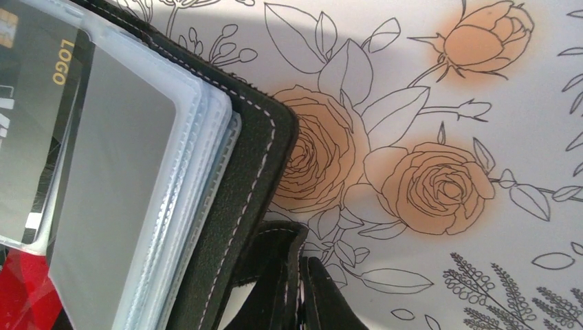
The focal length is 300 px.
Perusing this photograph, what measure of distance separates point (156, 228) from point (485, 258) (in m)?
0.088

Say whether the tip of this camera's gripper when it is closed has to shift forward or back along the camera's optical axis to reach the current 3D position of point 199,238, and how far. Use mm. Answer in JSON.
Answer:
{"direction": "back", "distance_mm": 20}

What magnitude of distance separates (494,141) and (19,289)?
0.195 m

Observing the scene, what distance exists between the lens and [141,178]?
0.075 meters

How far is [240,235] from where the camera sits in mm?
69

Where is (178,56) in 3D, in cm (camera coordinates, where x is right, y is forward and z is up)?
(-3.0, 7.8, 2.9)

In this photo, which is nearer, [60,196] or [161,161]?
[161,161]

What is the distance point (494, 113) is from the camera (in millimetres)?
75

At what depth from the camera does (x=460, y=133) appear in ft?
0.256

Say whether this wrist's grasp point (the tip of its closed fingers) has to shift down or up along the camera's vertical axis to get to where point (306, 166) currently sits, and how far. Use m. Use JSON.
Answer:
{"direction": "up", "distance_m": 0.034}

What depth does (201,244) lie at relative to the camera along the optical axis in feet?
0.246

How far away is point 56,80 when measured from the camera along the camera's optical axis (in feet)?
0.334

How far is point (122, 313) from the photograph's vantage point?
0.256ft

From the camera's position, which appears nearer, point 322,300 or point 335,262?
point 322,300

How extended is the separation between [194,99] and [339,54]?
0.044m

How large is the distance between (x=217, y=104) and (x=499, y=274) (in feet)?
0.285

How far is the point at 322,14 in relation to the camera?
8.3 centimetres

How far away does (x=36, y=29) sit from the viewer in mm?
99

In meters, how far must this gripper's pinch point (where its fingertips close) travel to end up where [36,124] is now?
0.107

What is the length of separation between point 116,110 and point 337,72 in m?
0.063

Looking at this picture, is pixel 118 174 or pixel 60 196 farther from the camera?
pixel 60 196

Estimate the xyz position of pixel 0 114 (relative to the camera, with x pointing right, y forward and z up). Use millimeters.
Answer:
(-106, 106, 19)

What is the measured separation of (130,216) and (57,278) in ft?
0.182

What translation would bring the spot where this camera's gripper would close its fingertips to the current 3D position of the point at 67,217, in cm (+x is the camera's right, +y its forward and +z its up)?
(-7.9, 0.5, 1.7)

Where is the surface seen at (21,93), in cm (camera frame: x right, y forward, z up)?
(-9.7, 10.4, 2.6)
